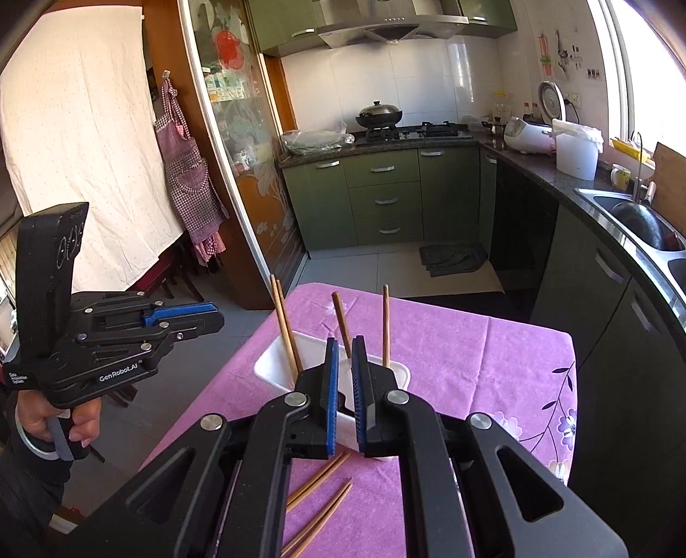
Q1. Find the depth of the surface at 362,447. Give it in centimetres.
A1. 6.6 centimetres.

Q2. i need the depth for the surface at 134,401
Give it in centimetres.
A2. 121.6 centimetres.

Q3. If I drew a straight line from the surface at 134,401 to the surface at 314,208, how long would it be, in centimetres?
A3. 182.5 centimetres.

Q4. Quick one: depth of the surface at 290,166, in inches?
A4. 63.1 inches.

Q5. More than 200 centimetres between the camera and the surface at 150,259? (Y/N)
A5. N.

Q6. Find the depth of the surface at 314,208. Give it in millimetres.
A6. 1784 millimetres.

